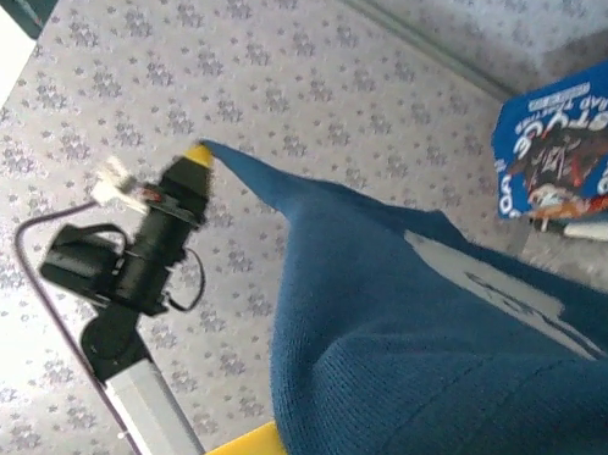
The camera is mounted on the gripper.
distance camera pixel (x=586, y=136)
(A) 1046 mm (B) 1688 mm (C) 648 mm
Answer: C
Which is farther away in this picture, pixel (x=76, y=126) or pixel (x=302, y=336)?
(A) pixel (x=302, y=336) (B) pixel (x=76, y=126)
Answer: B
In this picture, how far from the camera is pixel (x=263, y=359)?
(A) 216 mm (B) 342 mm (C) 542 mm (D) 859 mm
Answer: D
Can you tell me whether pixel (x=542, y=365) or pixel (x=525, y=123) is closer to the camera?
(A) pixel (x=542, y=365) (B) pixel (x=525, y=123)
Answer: A
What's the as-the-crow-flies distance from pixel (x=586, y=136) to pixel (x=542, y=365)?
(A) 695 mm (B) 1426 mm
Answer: A
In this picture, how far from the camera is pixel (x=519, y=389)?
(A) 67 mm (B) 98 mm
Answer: A
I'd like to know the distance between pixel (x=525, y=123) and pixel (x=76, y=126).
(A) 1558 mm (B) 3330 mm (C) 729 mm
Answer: C
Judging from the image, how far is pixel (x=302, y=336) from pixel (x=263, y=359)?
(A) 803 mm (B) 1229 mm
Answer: A
